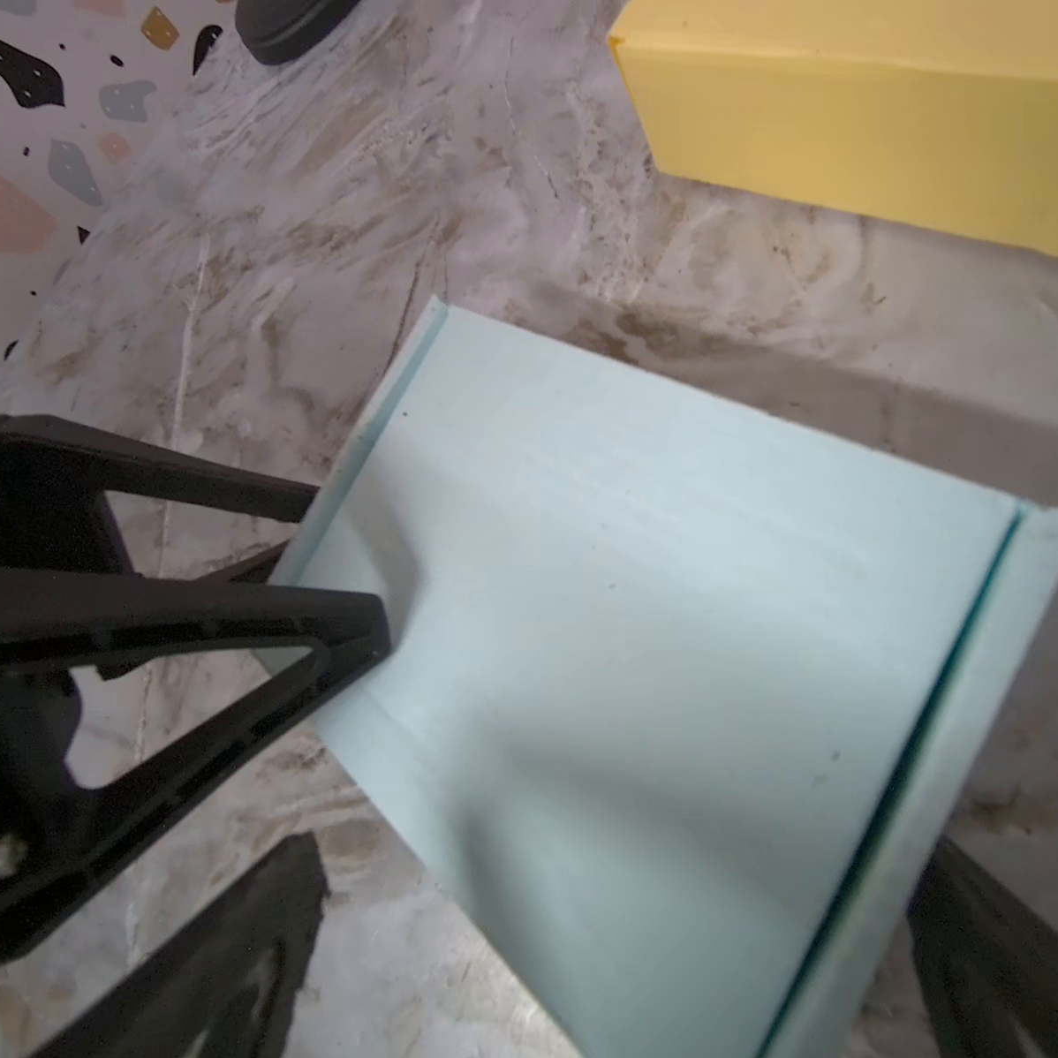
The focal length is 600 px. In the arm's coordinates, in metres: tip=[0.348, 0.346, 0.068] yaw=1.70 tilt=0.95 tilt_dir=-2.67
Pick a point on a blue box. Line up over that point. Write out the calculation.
Blue box: pixel (650, 623)
Where the gripper would land: (622, 858)
Gap right in the image ≈ 0.007 m
Gap up in the image ≈ 0.036 m
Image right, in the arm's axes = (cos(yaw), sin(yaw)) = (cos(1.70), sin(1.70)) = (-0.129, 0.992)
Image up, in the arm's axes = (-sin(yaw), cos(yaw)) = (-0.992, -0.129)
Move = gap right · image right + gap up · image up = 0.007 · (-0.129, 0.992) + 0.036 · (-0.992, -0.129) = (-0.037, 0.002) m
Goal = tip + move = (0.348, 0.346) + (-0.037, 0.002) = (0.311, 0.348) m
Length of the move = √((-0.037)² + 0.002²) = 0.037 m
Already lined up (within 0.02 m)? 0.037 ≥ 0.02, so no
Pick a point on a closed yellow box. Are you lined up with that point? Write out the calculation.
Closed yellow box: pixel (971, 138)
Where the gripper would land: (622, 858)
Gap right in the image ≈ 0.081 m
Gap up in the image ≈ 0.131 m
Image right, in the arm's axes = (cos(yaw), sin(yaw)) = (cos(1.70), sin(1.70)) = (-0.129, 0.992)
Image up, in the arm's axes = (-sin(yaw), cos(yaw)) = (-0.992, -0.129)
Move = gap right · image right + gap up · image up = 0.081 · (-0.129, 0.992) + 0.131 · (-0.992, -0.129) = (-0.140, 0.063) m
Goal = tip + move = (0.348, 0.346) + (-0.140, 0.063) = (0.208, 0.409) m
Length of the move = √((-0.140)² + 0.063²) = 0.154 m
Lined up (within 0.02 m)? 0.154 ≥ 0.02, so no
